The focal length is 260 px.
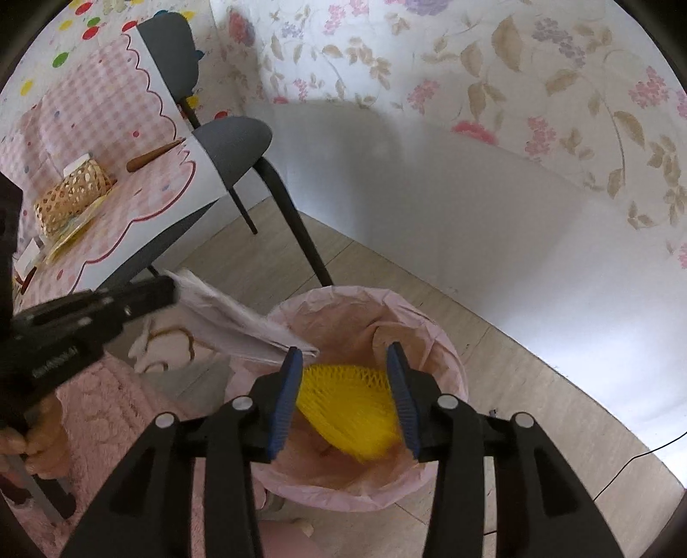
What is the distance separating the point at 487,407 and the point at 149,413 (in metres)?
0.603

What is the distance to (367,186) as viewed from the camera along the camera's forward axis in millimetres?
575

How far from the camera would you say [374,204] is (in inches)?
23.75

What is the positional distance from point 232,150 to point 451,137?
319mm

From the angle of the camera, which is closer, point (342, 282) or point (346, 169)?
point (346, 169)

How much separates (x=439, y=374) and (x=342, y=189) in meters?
0.531

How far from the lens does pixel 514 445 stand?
5.3cm

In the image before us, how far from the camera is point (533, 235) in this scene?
0.343m

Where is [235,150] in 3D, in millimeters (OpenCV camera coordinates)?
(-116, -151, 242)

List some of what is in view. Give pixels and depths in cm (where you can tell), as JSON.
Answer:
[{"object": "pink liner", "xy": [446, 356], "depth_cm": 27.0}, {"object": "dark chair", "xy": [232, 137], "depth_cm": 25.8}, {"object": "woven basket", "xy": [73, 192]}, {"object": "white crumpled paper", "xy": [240, 313]}, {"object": "yellow foam net", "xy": [348, 408]}, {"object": "pink fluffy rug", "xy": [111, 412]}]

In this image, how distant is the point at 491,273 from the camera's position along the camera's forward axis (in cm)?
47.1

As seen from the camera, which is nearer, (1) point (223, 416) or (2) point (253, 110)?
(1) point (223, 416)

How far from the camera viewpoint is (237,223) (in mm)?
935

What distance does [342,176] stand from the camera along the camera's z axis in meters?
0.612

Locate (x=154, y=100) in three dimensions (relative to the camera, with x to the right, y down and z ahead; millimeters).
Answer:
(-384, -387, 330)

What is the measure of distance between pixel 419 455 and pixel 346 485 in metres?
0.254

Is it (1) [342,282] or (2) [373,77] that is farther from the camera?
(1) [342,282]

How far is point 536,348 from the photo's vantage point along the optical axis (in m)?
0.492
